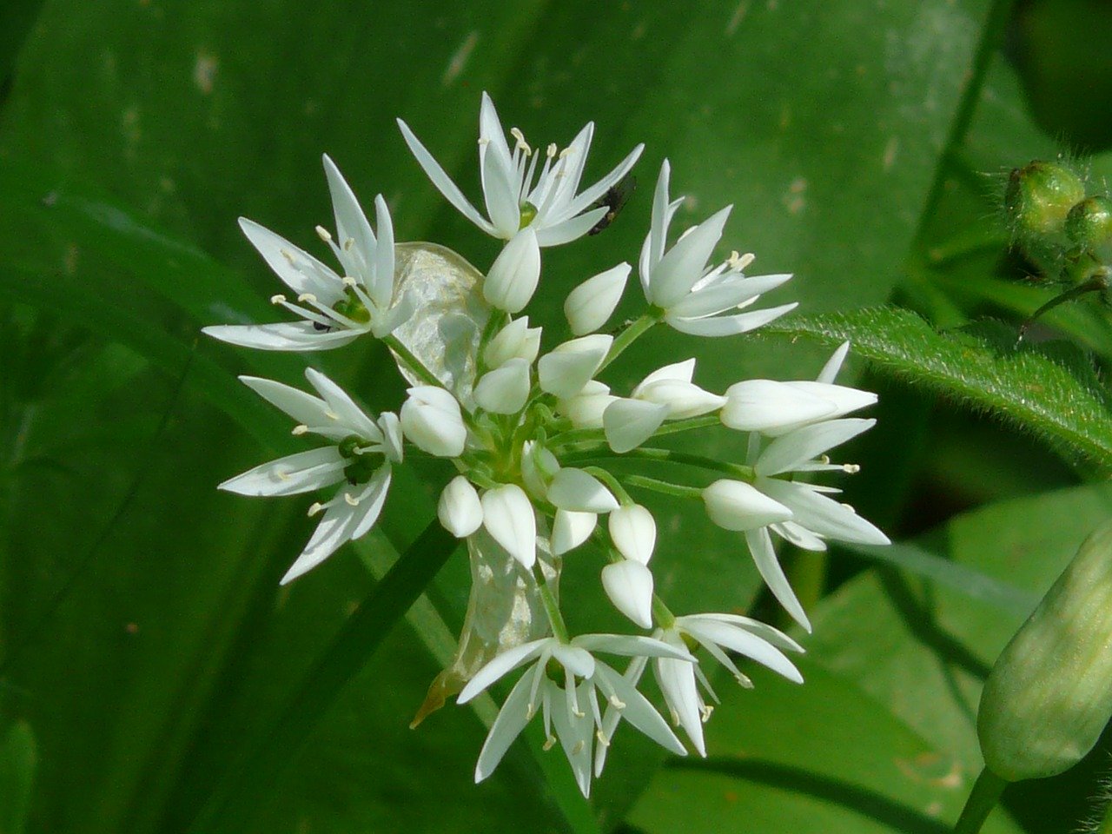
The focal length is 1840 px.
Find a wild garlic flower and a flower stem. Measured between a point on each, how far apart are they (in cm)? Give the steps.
Wild garlic flower: at (557, 440), depth ≈ 10.1 cm
Flower stem: at (551, 605), depth ≈ 10.0 cm
Difference across the image ≈ 0.9 cm
Depth difference = 10.1 - 10.0 = 0.1 cm
Distance = √(difference across the image² + depth difference²) = √(0.9² + 0.1²) = 0.9 cm
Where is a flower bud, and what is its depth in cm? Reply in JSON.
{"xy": [742, 506], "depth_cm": 10.0}
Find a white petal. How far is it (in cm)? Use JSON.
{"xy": [281, 336], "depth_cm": 10.4}
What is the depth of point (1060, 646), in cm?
11.3
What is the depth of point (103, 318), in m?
0.12
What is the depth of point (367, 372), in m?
0.14
